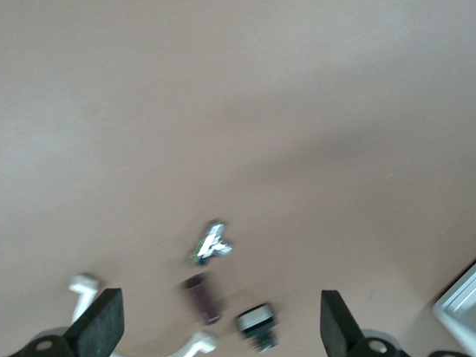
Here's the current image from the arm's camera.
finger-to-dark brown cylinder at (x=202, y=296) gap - 282 mm
